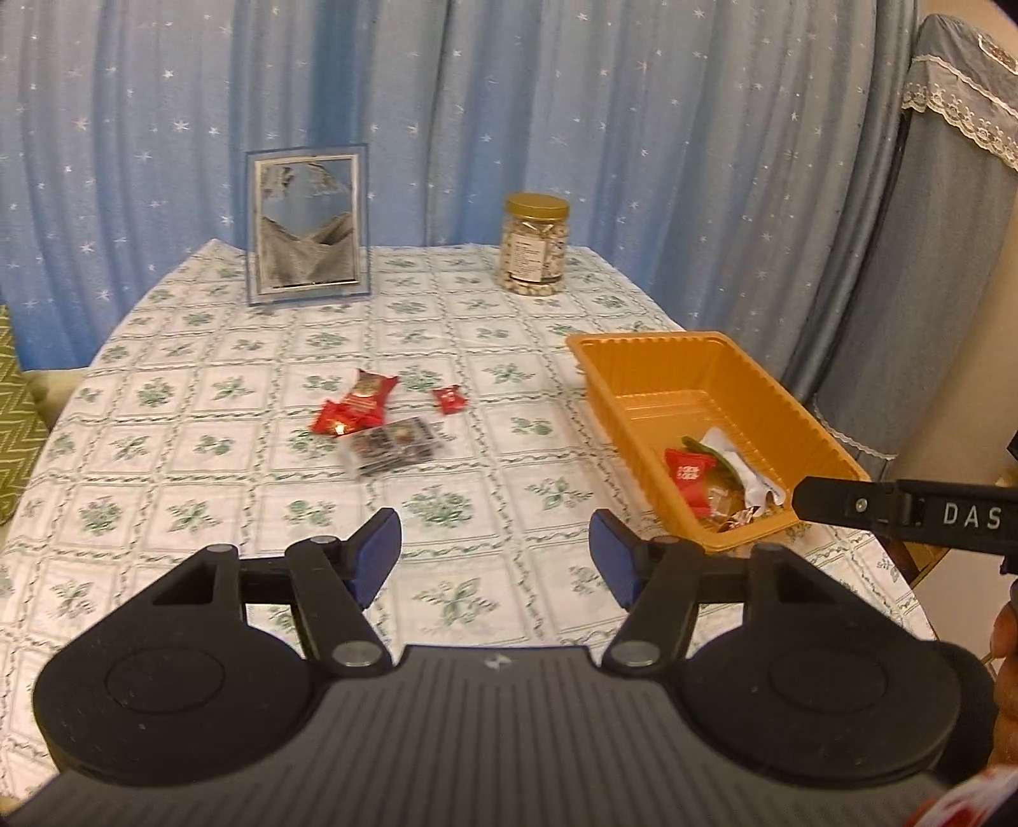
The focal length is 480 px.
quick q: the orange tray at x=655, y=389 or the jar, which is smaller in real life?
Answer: The jar.
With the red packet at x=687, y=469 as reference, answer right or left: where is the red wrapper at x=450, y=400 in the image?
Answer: Left.
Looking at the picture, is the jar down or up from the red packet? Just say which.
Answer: Up.
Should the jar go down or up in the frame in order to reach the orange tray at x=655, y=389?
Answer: Down.
